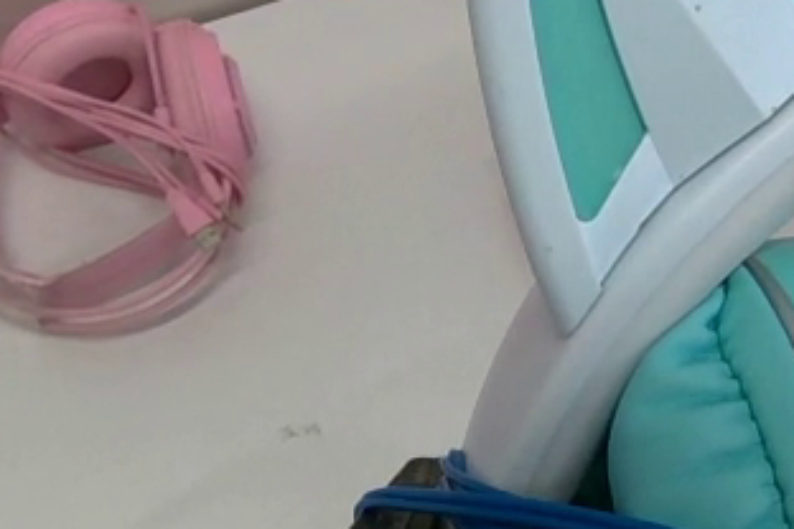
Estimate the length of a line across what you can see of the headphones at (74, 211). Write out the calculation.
Actual size ≈ 20.3 cm
Opposite edges: (41, 329), (133, 6)
Size in the image = √((133 - 41)² + (329 - 6)²) = 336 px
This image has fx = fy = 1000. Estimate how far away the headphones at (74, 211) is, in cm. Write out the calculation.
Depth = focal length × actual size / size in the image = 1000 × 20.3 / 336 = 60.4 cm
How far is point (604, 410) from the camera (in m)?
0.097
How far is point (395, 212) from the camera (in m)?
0.733
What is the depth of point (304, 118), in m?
0.739
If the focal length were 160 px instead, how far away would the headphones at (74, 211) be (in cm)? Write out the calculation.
Depth = focal length × actual size / size in the image = 160 × 20.3 / 336 = 9.7 cm
